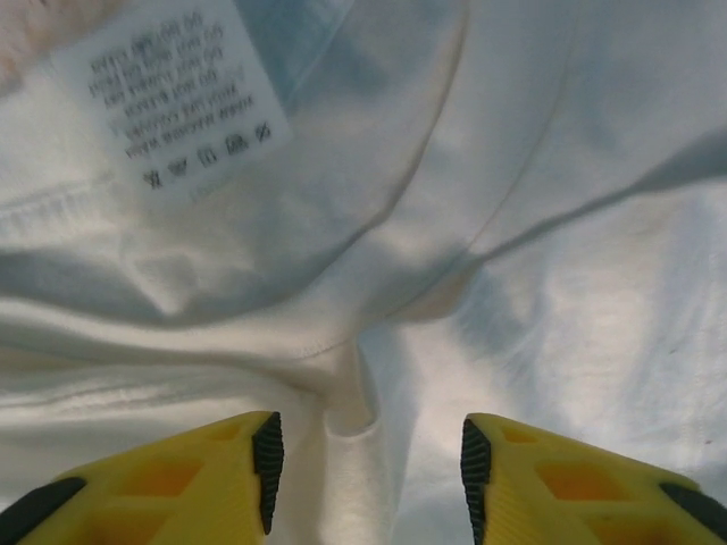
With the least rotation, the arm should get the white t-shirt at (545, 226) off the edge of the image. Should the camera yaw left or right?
left
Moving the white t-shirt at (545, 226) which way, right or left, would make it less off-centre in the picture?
left
